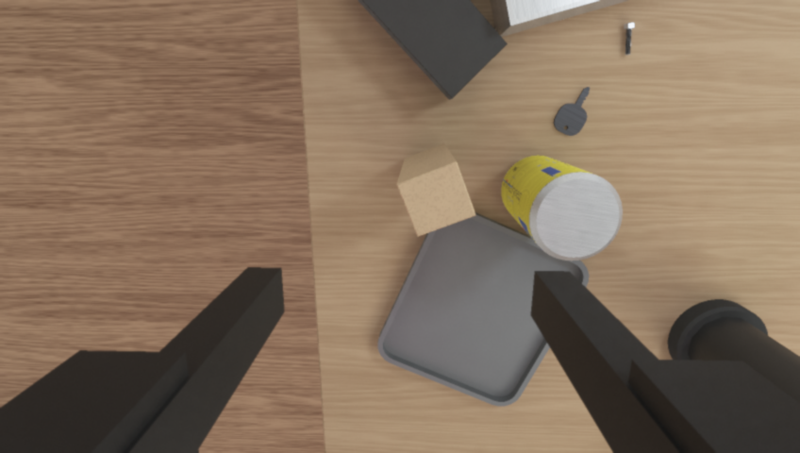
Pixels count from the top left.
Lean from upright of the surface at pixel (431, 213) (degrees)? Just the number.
90
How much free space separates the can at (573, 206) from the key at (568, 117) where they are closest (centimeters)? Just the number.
2.5
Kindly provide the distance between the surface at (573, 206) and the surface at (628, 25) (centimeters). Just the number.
19.2
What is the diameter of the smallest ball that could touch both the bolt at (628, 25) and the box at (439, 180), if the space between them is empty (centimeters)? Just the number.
17.8
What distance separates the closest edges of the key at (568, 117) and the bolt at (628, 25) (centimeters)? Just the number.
3.9
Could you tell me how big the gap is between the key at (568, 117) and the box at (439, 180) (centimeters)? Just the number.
10.2
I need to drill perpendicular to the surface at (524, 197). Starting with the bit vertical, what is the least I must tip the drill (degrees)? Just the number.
90
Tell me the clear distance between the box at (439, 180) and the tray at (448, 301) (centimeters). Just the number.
2.3
